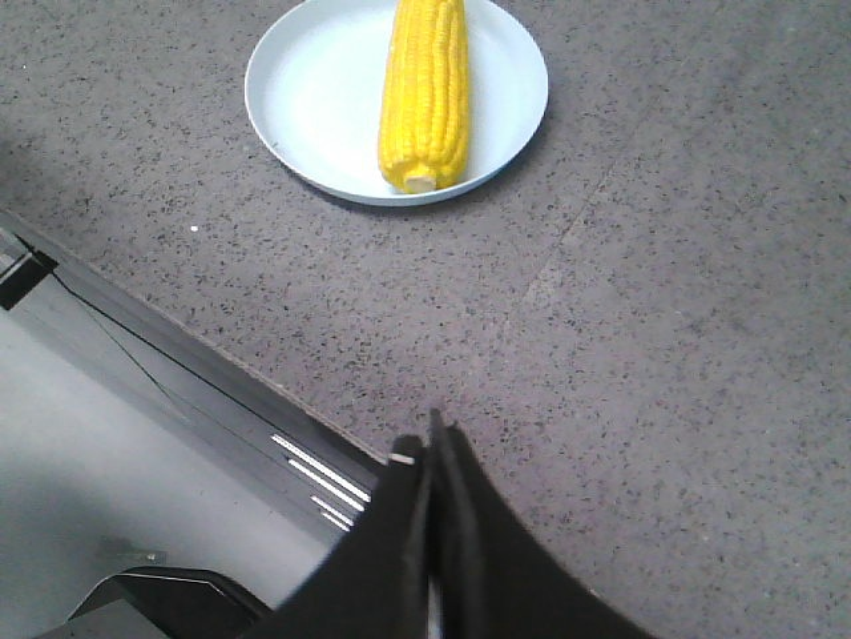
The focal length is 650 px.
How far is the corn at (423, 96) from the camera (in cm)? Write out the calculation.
Real size: about 4.8 cm
Opposite edges: (383, 96), (468, 96)
Size in pixels = 468 - 383 = 85 px
Depth = focal length * real size / size in pixels = 650 * 4.8 / 85 = 36.7 cm
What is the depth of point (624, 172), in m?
0.40
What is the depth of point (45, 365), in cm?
131.8
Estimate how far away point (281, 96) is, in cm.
41.3
